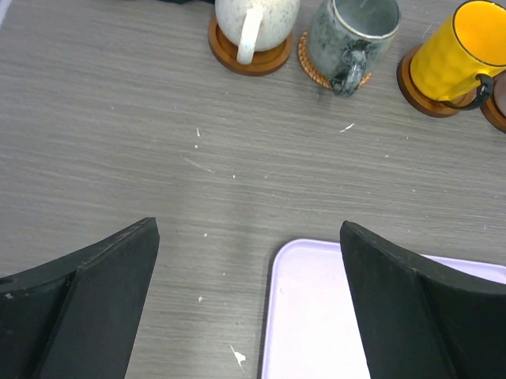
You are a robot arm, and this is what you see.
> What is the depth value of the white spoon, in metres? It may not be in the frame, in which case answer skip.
skip
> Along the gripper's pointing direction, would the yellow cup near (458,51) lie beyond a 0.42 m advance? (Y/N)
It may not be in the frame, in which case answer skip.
N
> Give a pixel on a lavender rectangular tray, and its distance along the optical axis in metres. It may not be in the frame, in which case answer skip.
(316,317), 0.325 m
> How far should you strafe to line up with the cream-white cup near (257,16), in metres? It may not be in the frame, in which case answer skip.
0.005 m right
